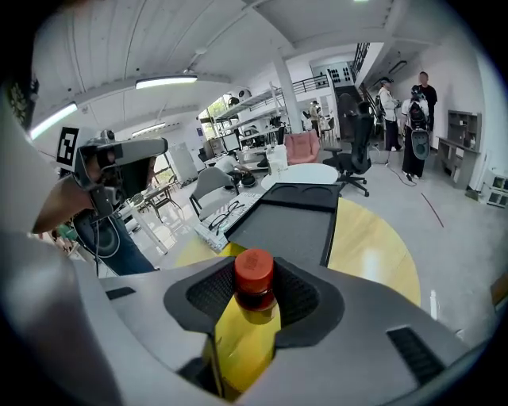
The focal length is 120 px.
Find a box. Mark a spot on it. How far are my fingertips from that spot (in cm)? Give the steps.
Where the fingertips would meet: pixel (246, 256), depth ≈ 10.7 cm
Box: pixel (290, 226), depth ≈ 24.6 cm
Forward = object depth - fingertip depth = 24.6 - 10.7 = 13.9 cm
Right of the fingertips ≈ 8.3 cm
Down from the fingertips ≈ 0.4 cm
Straight-line distance = √(forward² + right² + down²) = √(13.9² + 8.3² + 0.4²) = 16.2 cm
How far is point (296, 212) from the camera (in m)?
0.275
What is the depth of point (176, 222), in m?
2.436
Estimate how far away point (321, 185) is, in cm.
31.5
